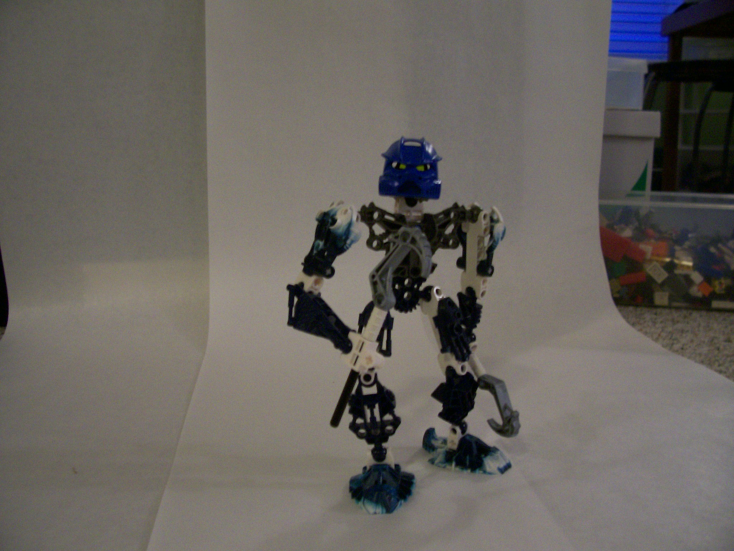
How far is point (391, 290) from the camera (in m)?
0.361
